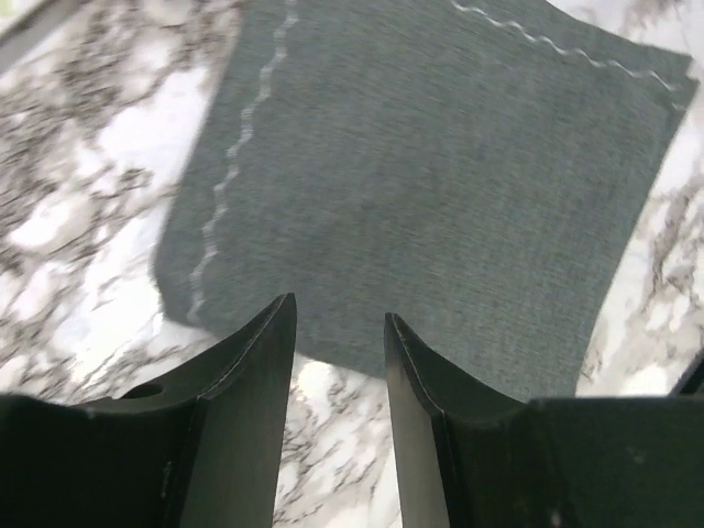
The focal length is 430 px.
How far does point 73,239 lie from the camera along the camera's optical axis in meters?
0.205

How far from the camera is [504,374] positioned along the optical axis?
0.852ft

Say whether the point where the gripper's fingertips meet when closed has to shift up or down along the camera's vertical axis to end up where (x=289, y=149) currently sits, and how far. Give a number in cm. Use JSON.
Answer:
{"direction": "up", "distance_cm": 8.2}

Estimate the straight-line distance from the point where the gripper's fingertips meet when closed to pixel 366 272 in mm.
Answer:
94

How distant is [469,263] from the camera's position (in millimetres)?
253

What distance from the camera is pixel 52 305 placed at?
204 millimetres

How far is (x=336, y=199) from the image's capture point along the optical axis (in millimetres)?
236

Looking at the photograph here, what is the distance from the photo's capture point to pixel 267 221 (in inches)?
8.96

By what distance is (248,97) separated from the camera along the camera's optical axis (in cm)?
22.1

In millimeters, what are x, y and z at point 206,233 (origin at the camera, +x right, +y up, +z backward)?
(-76, 18, -220)

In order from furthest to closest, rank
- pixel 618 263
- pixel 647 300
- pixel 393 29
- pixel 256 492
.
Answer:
pixel 647 300 > pixel 618 263 > pixel 393 29 > pixel 256 492

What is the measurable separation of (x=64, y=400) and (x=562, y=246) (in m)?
0.285

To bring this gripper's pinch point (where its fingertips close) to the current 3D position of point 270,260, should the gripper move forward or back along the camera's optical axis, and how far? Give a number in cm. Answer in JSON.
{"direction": "forward", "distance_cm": 8.0}

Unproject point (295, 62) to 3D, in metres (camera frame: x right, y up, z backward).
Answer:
(-0.031, 0.109, -0.226)

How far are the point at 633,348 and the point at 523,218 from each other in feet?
0.426

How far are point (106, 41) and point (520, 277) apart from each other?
9.98 inches

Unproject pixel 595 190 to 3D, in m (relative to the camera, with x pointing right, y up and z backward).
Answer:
(0.149, 0.049, -0.265)

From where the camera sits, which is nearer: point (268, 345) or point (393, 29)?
point (268, 345)

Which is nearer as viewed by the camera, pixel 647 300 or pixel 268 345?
pixel 268 345

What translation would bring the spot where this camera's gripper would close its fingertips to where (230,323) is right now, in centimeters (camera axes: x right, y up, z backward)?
(-5.9, -1.0, -7.6)

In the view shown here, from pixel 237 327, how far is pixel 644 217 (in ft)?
0.905

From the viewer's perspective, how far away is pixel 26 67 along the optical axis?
0.196 meters

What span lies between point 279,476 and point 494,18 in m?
0.293

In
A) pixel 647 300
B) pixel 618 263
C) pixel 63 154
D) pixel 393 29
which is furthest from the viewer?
pixel 647 300

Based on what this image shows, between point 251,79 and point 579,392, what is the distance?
279 mm

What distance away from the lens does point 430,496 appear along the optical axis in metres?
0.067

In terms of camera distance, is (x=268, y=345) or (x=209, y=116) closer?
(x=268, y=345)
